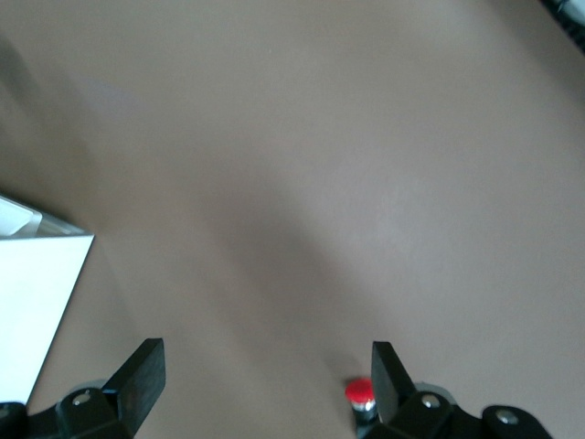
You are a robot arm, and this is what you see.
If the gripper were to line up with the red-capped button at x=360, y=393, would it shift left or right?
Right
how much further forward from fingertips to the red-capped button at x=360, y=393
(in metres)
0.212 m
